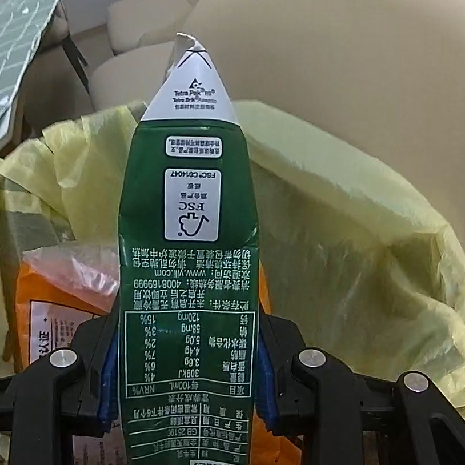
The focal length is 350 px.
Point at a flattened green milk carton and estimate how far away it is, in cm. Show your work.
Pixel: (188, 277)
Endpoints: (119, 303), (257, 304)
Span in the image = √((257 - 119)² + (304 - 303)²) = 138 px
Actual span ≈ 3.5 cm
Depth = focal length × actual span / span in the image = 350 × 3.5 / 138 = 8.9 cm
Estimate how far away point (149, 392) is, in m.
0.081
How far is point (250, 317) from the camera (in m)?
0.085
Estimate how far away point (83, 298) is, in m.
0.117
